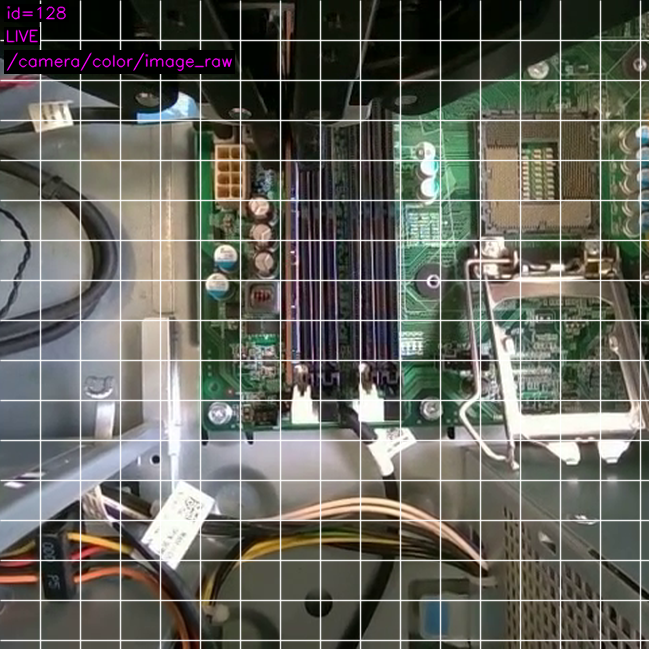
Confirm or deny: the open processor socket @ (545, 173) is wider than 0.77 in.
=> yes
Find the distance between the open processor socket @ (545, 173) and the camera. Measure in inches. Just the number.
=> 7.3
